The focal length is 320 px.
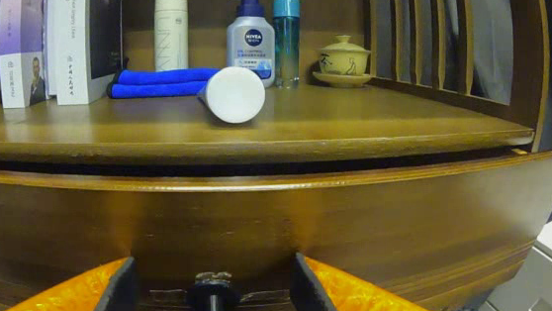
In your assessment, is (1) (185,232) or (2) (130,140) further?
(2) (130,140)

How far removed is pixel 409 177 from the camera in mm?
150

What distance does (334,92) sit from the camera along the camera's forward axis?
0.388m

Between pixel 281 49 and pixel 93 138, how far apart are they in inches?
11.71

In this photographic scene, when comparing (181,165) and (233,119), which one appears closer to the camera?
(181,165)

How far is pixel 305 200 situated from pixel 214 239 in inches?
1.77

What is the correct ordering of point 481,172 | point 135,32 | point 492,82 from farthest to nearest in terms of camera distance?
1. point 492,82
2. point 135,32
3. point 481,172

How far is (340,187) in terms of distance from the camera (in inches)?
5.58

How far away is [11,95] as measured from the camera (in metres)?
0.240

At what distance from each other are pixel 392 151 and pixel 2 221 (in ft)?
0.710

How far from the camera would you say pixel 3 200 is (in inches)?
4.48

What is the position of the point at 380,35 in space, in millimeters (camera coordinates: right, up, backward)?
(175, 214, -469)

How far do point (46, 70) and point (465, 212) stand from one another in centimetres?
40.8

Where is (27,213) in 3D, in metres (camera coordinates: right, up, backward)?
(-0.115, -0.035, -0.118)

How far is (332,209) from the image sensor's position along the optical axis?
14.5cm

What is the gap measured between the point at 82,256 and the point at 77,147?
0.066 m

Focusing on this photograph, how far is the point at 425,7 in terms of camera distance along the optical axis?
35.6cm

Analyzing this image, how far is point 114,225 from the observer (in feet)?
0.421

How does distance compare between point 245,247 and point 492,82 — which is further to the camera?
point 492,82

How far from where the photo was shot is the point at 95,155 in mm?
150

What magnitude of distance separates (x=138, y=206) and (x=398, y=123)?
0.181 meters

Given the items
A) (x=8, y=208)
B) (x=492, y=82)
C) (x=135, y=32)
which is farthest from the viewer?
(x=492, y=82)

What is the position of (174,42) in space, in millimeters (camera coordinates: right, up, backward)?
(-121, 160, -361)
